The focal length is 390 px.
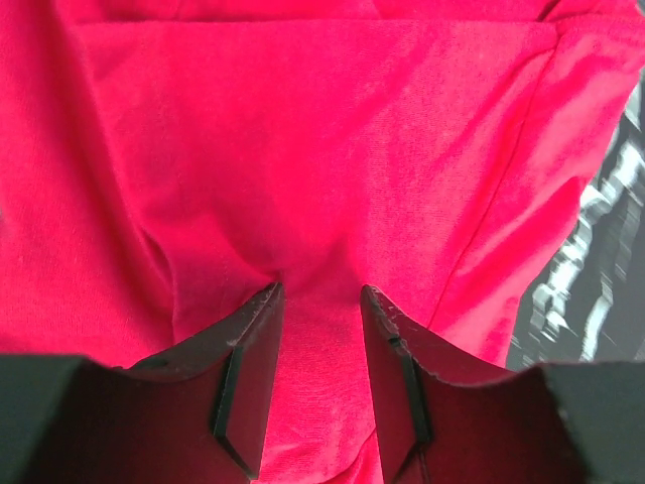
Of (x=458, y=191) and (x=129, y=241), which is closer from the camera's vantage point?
(x=129, y=241)

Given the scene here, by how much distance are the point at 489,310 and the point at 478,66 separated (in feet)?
0.350

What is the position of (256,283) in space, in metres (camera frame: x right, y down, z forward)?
(-0.026, 0.014, 0.149)

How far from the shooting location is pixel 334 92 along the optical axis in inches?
5.61

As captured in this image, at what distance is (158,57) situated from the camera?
12.4 cm

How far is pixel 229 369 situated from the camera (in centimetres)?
7.7

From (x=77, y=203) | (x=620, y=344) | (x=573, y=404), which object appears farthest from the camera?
(x=620, y=344)

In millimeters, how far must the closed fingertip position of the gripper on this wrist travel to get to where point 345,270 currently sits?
18

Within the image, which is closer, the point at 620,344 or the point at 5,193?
the point at 5,193

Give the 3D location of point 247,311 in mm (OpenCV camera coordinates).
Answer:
(-22, 19, 114)

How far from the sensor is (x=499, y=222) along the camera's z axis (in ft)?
0.576

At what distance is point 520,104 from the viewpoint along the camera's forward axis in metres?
0.170

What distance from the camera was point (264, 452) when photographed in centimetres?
16.5

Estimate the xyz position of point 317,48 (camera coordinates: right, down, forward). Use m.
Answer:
(-0.002, -0.069, 0.137)

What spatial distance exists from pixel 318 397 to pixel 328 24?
145mm

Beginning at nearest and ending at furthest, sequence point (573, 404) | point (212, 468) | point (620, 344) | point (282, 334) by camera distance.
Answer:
point (573, 404)
point (212, 468)
point (282, 334)
point (620, 344)

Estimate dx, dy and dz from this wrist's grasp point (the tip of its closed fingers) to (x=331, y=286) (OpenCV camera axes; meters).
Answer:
(0.005, -0.003, 0.011)

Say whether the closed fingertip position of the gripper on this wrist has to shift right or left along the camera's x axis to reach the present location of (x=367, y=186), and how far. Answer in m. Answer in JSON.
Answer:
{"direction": "right", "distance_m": 0.019}

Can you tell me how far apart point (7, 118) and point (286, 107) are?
0.083 m

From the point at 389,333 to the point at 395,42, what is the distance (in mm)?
109

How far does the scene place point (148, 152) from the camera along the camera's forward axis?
0.130 m

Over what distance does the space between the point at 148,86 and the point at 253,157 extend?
0.040 m

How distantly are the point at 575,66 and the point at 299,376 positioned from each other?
18.1cm

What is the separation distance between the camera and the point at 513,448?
0.131ft

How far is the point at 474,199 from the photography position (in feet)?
0.565

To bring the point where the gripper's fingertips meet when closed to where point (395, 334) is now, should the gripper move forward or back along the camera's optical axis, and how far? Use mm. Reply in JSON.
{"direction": "back", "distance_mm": 53}
